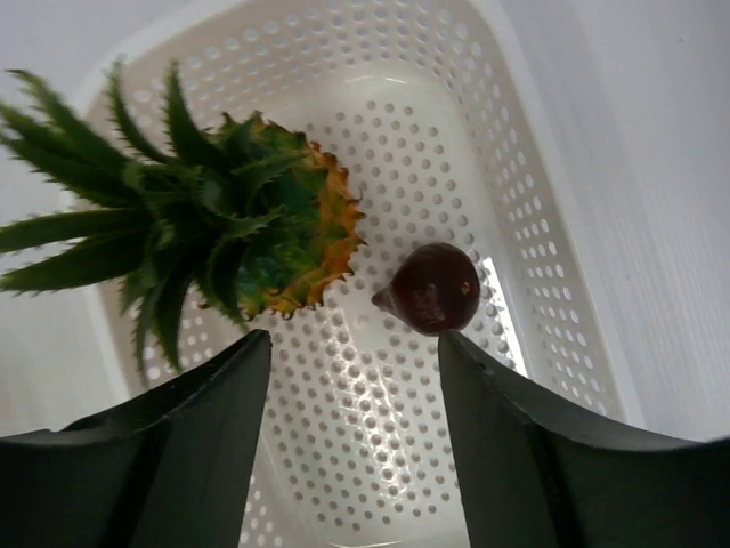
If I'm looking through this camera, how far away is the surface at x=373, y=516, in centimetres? Around 29.7 centimetres.
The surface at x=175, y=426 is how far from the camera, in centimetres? About 7.4 centimetres from the camera.
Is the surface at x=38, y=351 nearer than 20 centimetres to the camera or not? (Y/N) N
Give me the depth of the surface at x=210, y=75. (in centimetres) 24.9 centimetres from the camera.
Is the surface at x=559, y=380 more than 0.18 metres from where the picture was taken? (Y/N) Y
